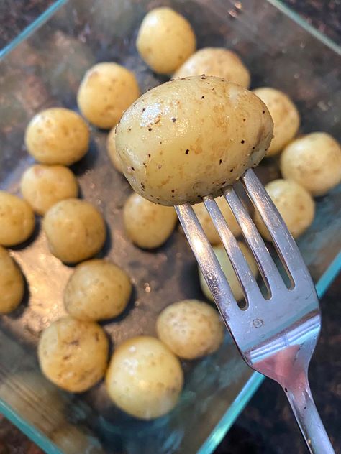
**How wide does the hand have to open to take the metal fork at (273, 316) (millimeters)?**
Around 27 millimeters

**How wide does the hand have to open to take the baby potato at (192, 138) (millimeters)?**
Around 33 millimeters

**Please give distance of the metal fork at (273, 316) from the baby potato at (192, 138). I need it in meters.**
Around 0.056 meters

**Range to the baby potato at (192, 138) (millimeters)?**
Around 179 millimeters

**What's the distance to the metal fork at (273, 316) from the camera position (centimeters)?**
Around 19.1 centimeters

